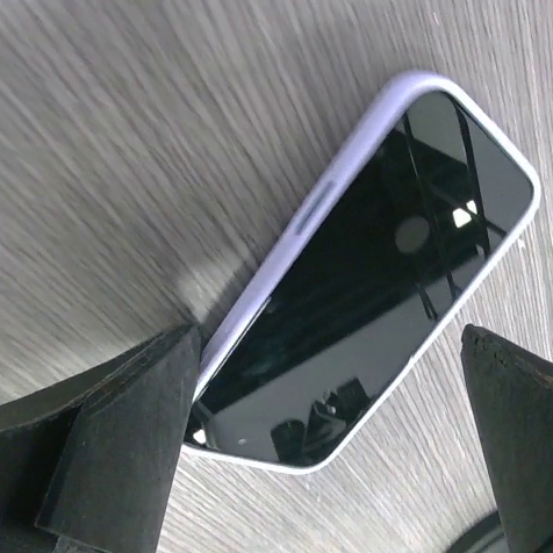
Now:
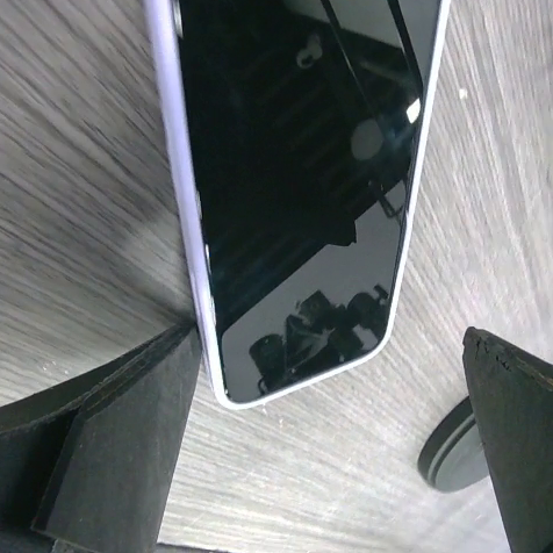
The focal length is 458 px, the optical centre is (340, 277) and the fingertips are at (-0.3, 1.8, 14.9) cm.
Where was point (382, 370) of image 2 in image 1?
[416, 468]
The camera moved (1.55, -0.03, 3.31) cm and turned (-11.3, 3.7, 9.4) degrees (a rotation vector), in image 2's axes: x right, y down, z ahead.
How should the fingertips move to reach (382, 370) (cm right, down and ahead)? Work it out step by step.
Same point in image 1: (416, 468)
Lens distortion: small
With the camera's turn undone = (416, 468) rotated by (11.3, -3.7, -9.4) degrees = (404, 357)
Parallax in x = 404 - 382 = 22 px
Pixels from centre = 404 - 340 = 64 px
Depth = (focal length * move right - pixels from centre * move ahead) / parallax = (458 * 1.55 - 64 * 3.31) / 22 = (709.9 - 211.84) / 22 = 498.06 / 22 = 22.6 cm
Right of the camera = (x - centre x) * depth / focal length = (382 - 340) * 22.6 / 458 = 2.1 cm
Down from the camera = (y - centre y) * depth / focal length = (370 - 277) * 22.6 / 458 = 4.6 cm
Offset = (right, down, depth) - fingertips = (2.1, 4.6, 22.6) - (-0.3, 1.8, 14.9) = (2.4, 2.8, 7.7) cm
Is that point where the fingertips would close? no
